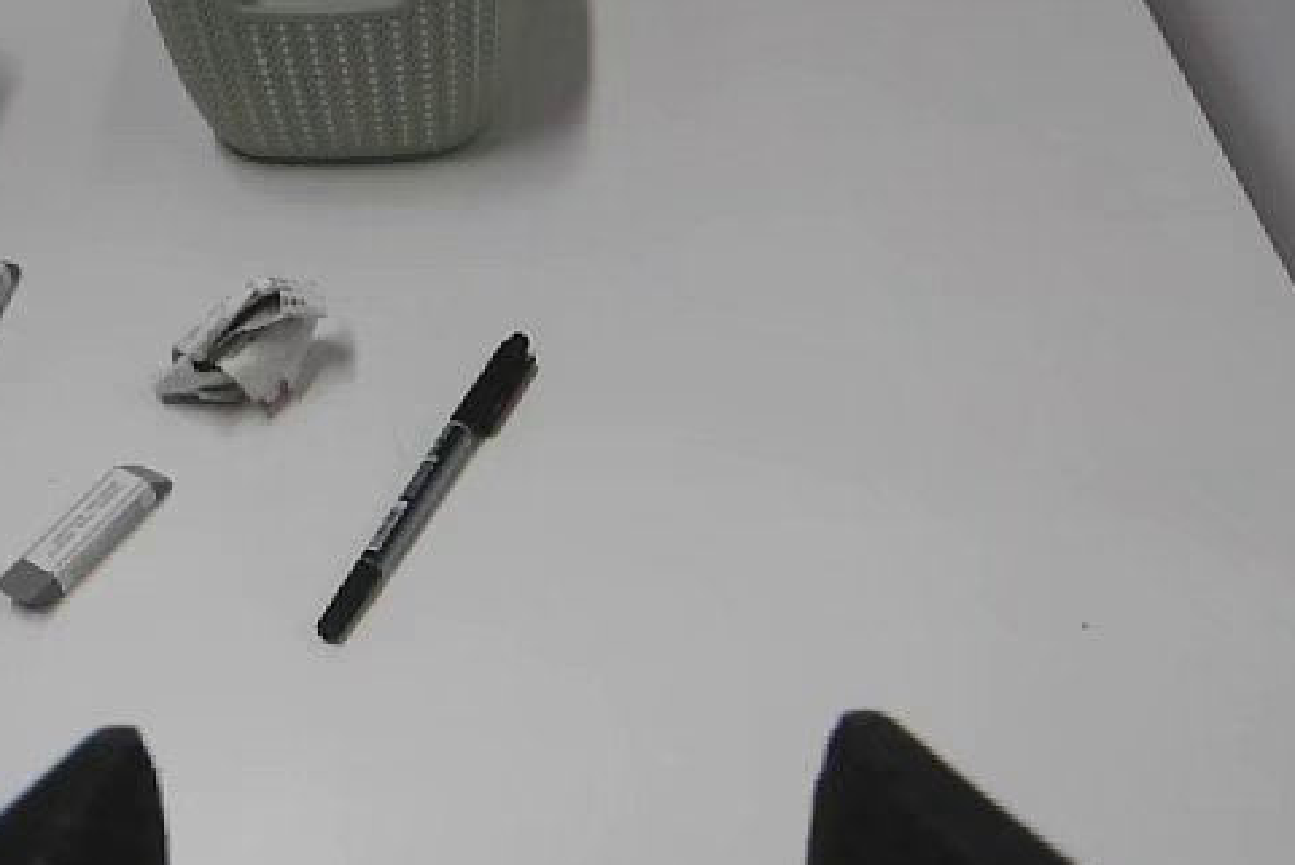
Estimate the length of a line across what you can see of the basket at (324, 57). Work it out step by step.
True span ≈ 13.0 cm
Edges: (170, 56), (507, 56)
Apparent span = 507 - 170 = 337 px
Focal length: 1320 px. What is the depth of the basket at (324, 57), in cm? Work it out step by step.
Distance from the camera = focal length · true span / apparent span = 1320 · 13.0 / 337 = 50.9 cm
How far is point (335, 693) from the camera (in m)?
0.39
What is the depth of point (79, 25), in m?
0.62
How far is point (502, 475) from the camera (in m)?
0.44
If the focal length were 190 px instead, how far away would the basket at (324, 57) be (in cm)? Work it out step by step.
Distance from the camera = focal length · true span / apparent span = 190 · 13.0 / 337 = 7.3 cm
